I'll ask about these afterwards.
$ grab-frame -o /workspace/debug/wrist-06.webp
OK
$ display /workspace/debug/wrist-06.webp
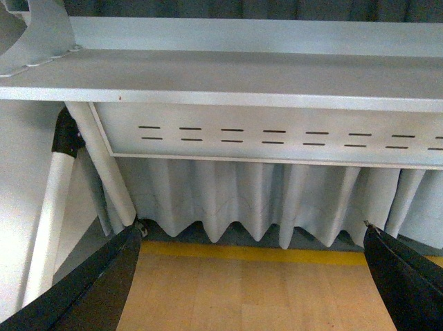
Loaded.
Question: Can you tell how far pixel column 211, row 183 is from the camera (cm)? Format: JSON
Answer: {"value_cm": 69.9}

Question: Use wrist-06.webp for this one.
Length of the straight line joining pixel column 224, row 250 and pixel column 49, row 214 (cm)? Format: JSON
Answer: {"value_cm": 46.2}

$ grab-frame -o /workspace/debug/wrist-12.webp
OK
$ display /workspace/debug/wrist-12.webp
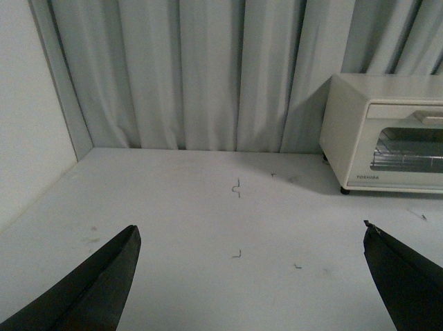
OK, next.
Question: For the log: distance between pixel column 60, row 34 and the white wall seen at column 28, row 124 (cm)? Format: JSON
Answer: {"value_cm": 20.3}

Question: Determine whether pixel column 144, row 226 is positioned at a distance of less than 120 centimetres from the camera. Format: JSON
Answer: {"value": true}

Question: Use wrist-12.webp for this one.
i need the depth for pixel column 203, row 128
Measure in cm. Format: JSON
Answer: {"value_cm": 66.0}

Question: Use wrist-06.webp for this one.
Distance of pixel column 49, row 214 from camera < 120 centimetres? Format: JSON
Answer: {"value": true}

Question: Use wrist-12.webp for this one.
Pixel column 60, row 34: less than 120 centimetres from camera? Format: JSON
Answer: {"value": true}

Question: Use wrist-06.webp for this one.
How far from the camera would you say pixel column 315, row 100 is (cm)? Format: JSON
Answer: {"value_cm": 36.0}

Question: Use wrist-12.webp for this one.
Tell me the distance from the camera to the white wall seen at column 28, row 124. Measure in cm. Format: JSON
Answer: {"value_cm": 51.0}

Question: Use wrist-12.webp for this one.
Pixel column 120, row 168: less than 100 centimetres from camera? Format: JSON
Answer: {"value": true}

